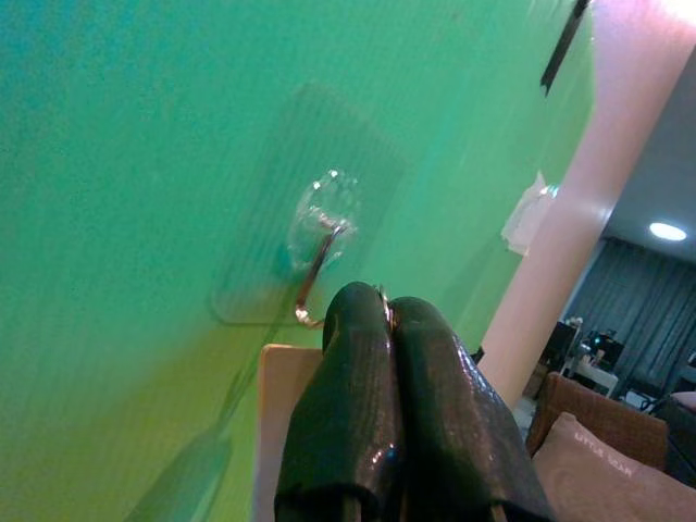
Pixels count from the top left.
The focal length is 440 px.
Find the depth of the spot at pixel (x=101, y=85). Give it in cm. 6.4
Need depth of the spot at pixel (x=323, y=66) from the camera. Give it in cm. 9.1
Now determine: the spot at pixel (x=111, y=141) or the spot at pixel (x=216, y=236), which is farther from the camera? spot at pixel (x=216, y=236)
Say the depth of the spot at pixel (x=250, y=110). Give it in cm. 8.3
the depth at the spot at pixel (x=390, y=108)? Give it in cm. 11.2
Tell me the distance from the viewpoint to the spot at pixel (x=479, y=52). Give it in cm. 12.9
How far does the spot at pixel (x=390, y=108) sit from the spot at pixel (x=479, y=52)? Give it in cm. 3.9
